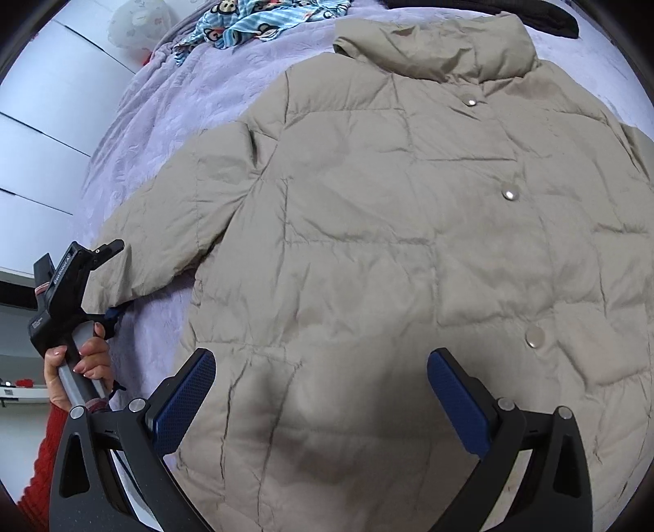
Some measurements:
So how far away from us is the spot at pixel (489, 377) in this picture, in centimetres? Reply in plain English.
The image puts the spot at pixel (489, 377) at a depth of 10 cm.

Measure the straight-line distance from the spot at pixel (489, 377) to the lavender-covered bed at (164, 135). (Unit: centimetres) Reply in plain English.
The distance of the spot at pixel (489, 377) from the lavender-covered bed at (164, 135) is about 53 cm.

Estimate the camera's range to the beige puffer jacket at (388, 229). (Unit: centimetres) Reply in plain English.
Judging by eye, the beige puffer jacket at (388, 229) is 16 cm from the camera.

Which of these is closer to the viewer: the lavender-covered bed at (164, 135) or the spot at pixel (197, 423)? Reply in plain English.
Of the lavender-covered bed at (164, 135) and the spot at pixel (197, 423), the lower depth value goes to the spot at pixel (197, 423).

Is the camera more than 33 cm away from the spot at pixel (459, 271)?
no

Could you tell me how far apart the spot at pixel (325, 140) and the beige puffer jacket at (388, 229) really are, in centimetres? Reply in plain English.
The direct distance between the spot at pixel (325, 140) and the beige puffer jacket at (388, 229) works out to 9 cm.

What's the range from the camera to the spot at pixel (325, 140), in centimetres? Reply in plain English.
Along the camera's viewing axis, the spot at pixel (325, 140) is 18 cm out.

